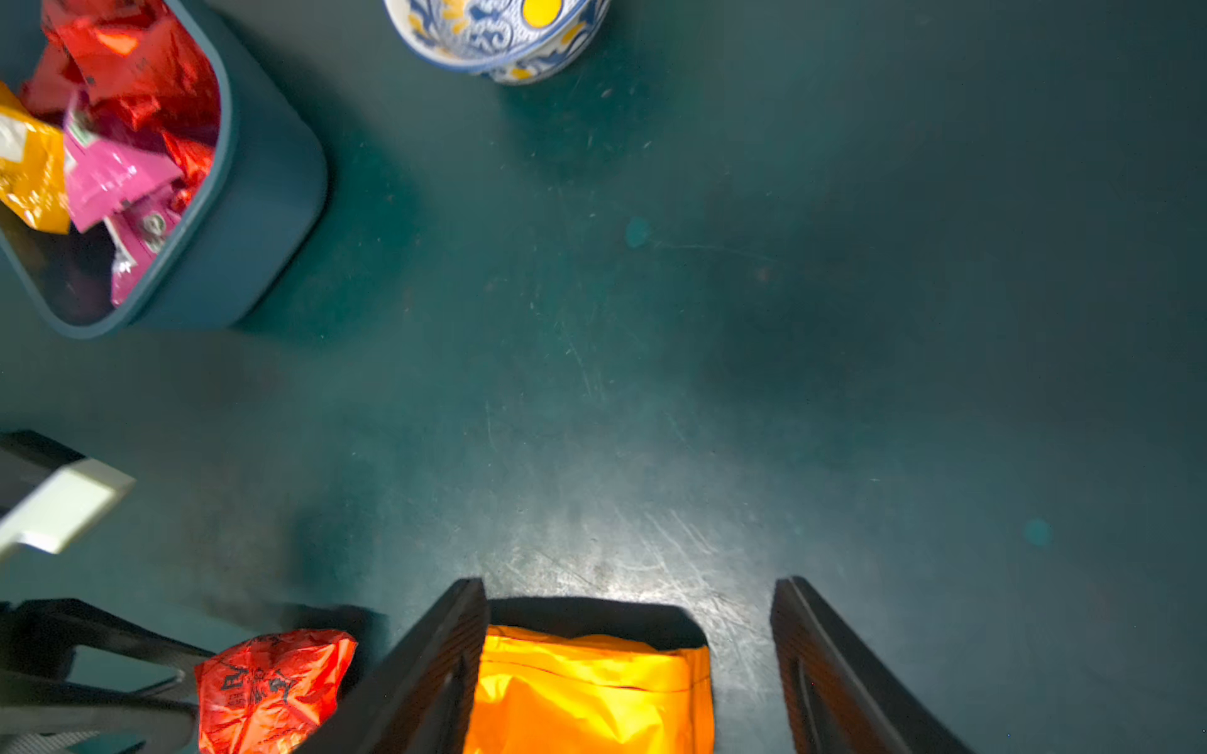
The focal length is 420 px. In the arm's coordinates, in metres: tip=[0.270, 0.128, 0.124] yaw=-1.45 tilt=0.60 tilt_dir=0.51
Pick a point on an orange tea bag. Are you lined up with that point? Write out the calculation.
Orange tea bag: at (588, 692)
Spot straight below the gripper: (675, 506)
Error right in the picture ≈ -0.037 m
Error up in the picture ≈ -0.074 m
Picture right, in the arm's axes = (cos(yaw), sin(yaw)) = (cos(-1.45), sin(-1.45)) = (0.121, -0.993)
Picture up, in the arm's axes = (-sin(yaw), cos(yaw)) = (0.993, 0.121)
Move = error right · picture right + error up · picture up = -0.037 · (0.121, -0.993) + (-0.074) · (0.993, 0.121) = (-0.078, 0.028) m
Goal = tip + move = (0.270, 0.128) + (-0.078, 0.028) = (0.192, 0.156) m
Distance to move = √((-0.078)² + 0.028²) = 0.083 m
Lined up (within 0.02 m)? 0.083 ≥ 0.02, so no
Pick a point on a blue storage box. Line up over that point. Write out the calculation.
Blue storage box: at (261, 196)
Spot straight below the gripper: (675, 506)
Error right in the picture ≈ -0.219 m
Error up in the picture ≈ 0.149 m
Picture right, in the arm's axes = (cos(yaw), sin(yaw)) = (cos(-1.45), sin(-1.45)) = (0.121, -0.993)
Picture up, in the arm's axes = (-sin(yaw), cos(yaw)) = (0.993, 0.121)
Move = error right · picture right + error up · picture up = -0.219 · (0.121, -0.993) + 0.149 · (0.993, 0.121) = (0.121, 0.235) m
Goal = tip + move = (0.270, 0.128) + (0.121, 0.235) = (0.391, 0.363) m
Distance to move = √(0.121² + 0.235²) = 0.264 m
Lined up to begin with (within 0.02 m)? 0.264 ≥ 0.02, so no
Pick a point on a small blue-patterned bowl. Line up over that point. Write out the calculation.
Small blue-patterned bowl: at (502, 32)
Spot straight below the gripper: (675, 506)
Error right in the picture ≈ -0.091 m
Error up in the picture ≈ 0.233 m
Picture right, in the arm's axes = (cos(yaw), sin(yaw)) = (cos(-1.45), sin(-1.45)) = (0.121, -0.993)
Picture up, in the arm's axes = (-sin(yaw), cos(yaw)) = (0.993, 0.121)
Move = error right · picture right + error up · picture up = -0.091 · (0.121, -0.993) + 0.233 · (0.993, 0.121) = (0.220, 0.119) m
Goal = tip + move = (0.270, 0.128) + (0.220, 0.119) = (0.490, 0.247) m
Distance to move = √(0.220² + 0.119²) = 0.250 m
Lined up to begin with (within 0.02 m)? 0.250 ≥ 0.02, so no
